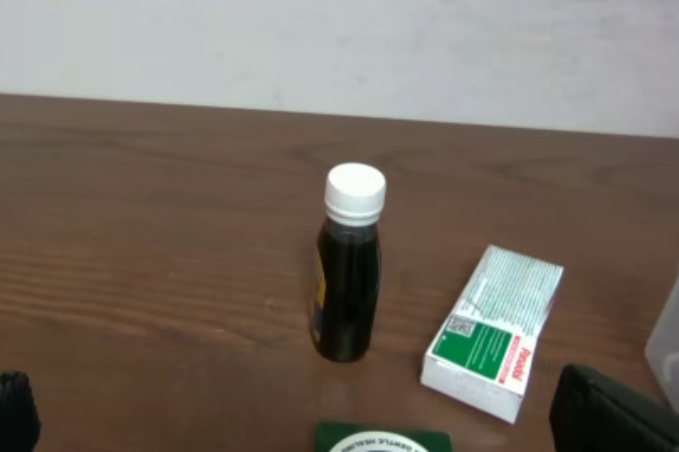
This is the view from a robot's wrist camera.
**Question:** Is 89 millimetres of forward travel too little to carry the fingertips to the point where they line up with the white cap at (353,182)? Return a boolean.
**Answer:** true

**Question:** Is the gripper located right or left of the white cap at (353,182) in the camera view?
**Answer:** left

